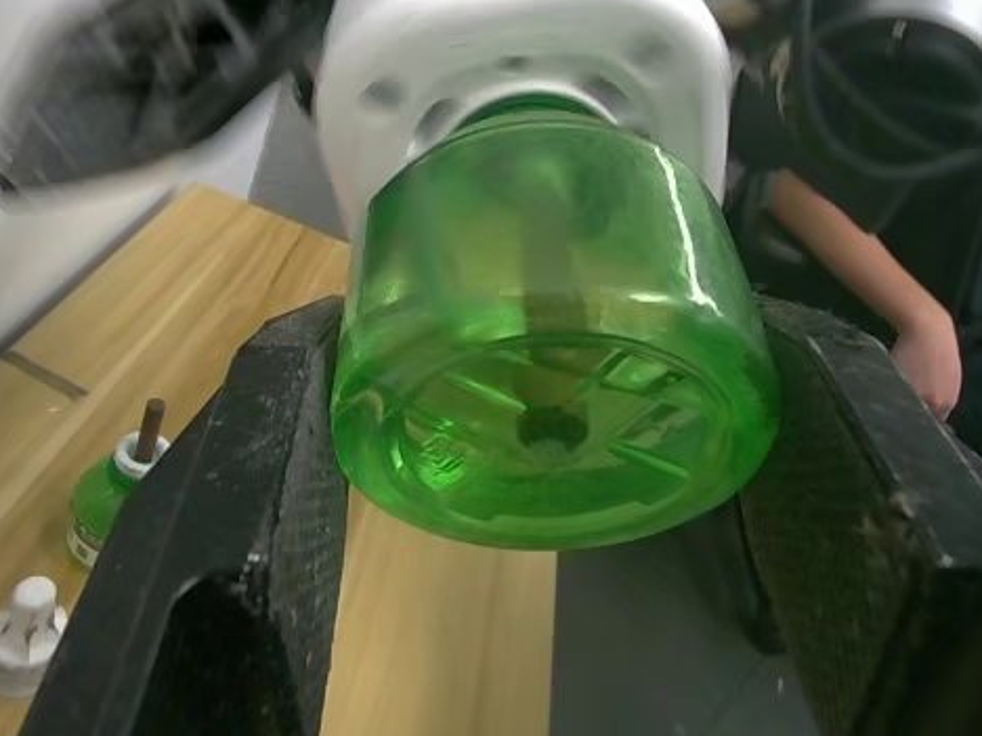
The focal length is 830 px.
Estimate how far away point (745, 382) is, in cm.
7.4
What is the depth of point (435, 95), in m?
0.103
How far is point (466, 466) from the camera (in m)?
0.083
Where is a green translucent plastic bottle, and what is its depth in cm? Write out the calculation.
Pixel: (557, 384)
Edges: (347, 316), (762, 339)
Size in pixels = sqrt((762 - 347)^2 + (339 - 316)^2) = 416 px
Actual size: about 3.8 cm
Depth = focal length * actual size / size in pixels = 830 * 3.8 / 416 = 7.6 cm
